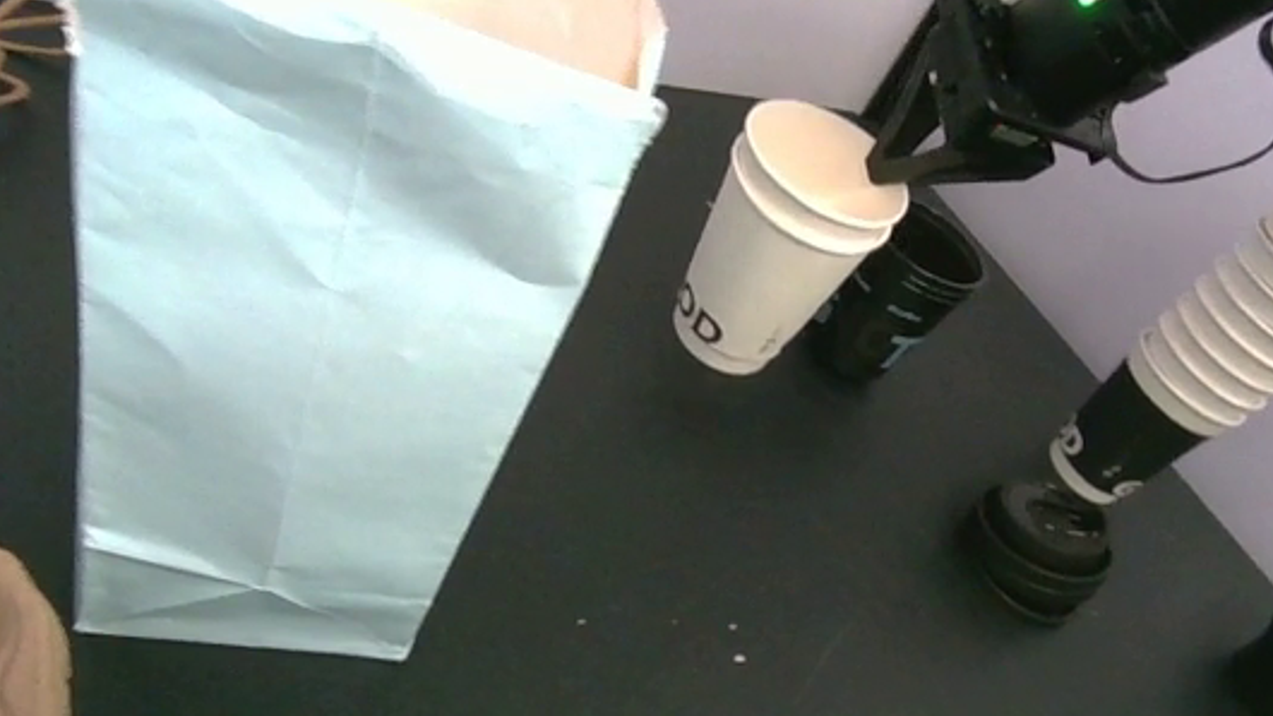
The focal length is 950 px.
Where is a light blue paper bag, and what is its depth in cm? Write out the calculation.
Location: (347, 198)
Opposite edges: (82, 267), (572, 311)
Apparent size = √((572 − 82)² + (311 − 267)²) = 492 px
Real size ≈ 11.4 cm
Distance = focal length × real size ÷ apparent size = 950 × 11.4 ÷ 492 = 22.0 cm
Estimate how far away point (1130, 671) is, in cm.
58.4
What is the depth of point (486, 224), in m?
0.211
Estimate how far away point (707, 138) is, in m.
0.768
